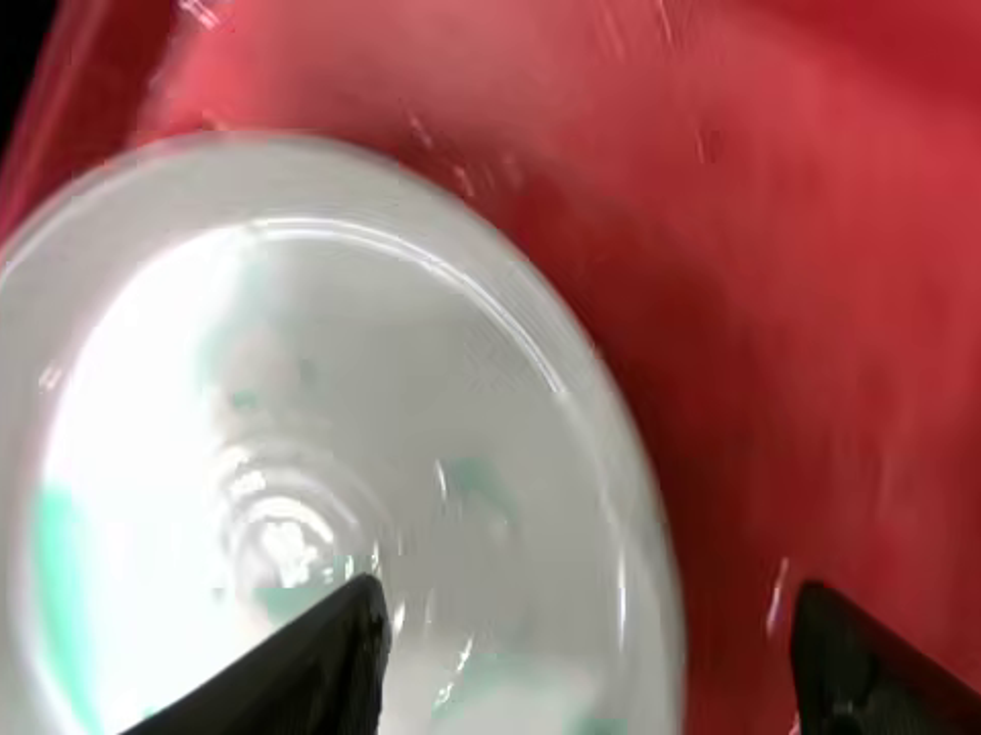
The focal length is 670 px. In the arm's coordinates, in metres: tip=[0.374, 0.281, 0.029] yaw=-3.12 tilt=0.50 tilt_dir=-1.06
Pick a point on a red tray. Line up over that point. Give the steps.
Red tray: pixel (873, 211)
Spot straight below the gripper: (633, 546)
Offset right in the image ≈ 0.043 m
Offset up in the image ≈ 0.063 m
Image right, in the arm's axes = (cos(yaw), sin(yaw)) = (cos(-3.12), sin(-3.12)) = (-1.000, -0.022)
Image up, in the arm's axes = (-sin(yaw), cos(yaw)) = (0.022, -1.000)
Move = offset right × image right + offset up × image up = 0.043 × (-1.000, -0.022) + 0.063 × (0.022, -1.000) = (-0.042, -0.064) m
Target = tip + move = (0.374, 0.281) + (-0.042, -0.064) = (0.332, 0.217) m
Distance to move = √((-0.042)² + (-0.064)²) = 0.077 m
Lined up before moving (within 0.02 m)? 0.077 ≥ 0.02, so no
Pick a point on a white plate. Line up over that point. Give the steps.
White plate: pixel (278, 397)
Spot straight below the gripper: (633, 546)
Offset right in the image ≈ -0.078 m
Offset up in the image ≈ 0.029 m
Image right, in the arm's axes = (cos(yaw), sin(yaw)) = (cos(-3.12), sin(-3.12)) = (-1.000, -0.022)
Image up, in the arm's axes = (-sin(yaw), cos(yaw)) = (0.022, -1.000)
Move = offset right × image right + offset up × image up = -0.078 × (-1.000, -0.022) + 0.029 × (0.022, -1.000) = (0.079, -0.027) m
Target = tip + move = (0.374, 0.281) + (0.079, -0.027) = (0.453, 0.254) m
Distance to move = √(0.079² + (-0.027)²) = 0.083 m
Lined up before moving (within 0.02 m)? 0.083 ≥ 0.02, so no
